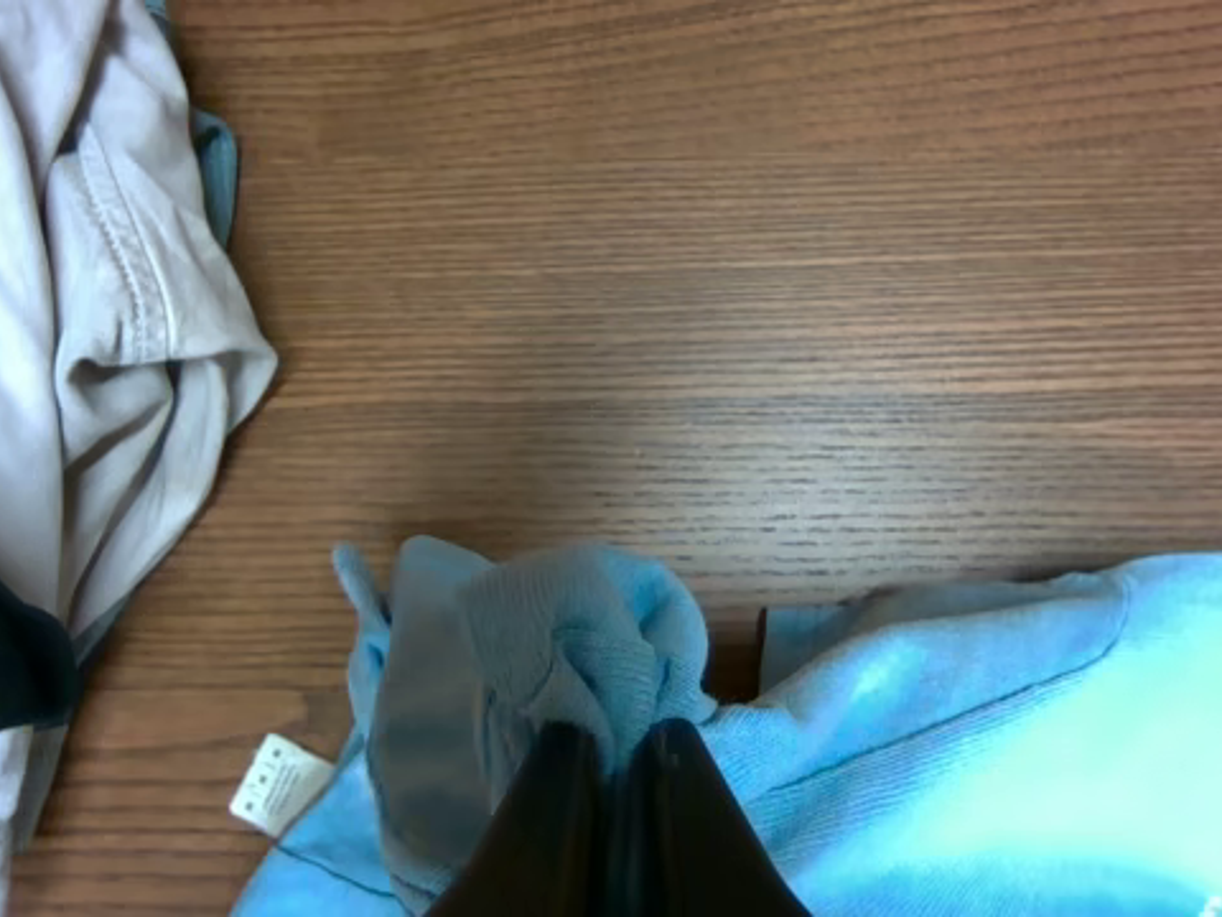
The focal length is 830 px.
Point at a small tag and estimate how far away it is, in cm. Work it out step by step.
Location: (286, 778)
Opposite edges: (259, 826), (301, 750)
Span in pixels = sqrt((301 - 259)**2 + (826 - 750)**2) = 87 px
Real span ~ 2.6 cm
Distance = focal length * real span / span in pixels = 830 * 2.6 / 87 = 24.8 cm
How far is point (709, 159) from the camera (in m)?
0.27
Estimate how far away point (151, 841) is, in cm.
24.7
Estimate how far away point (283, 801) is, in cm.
24.9
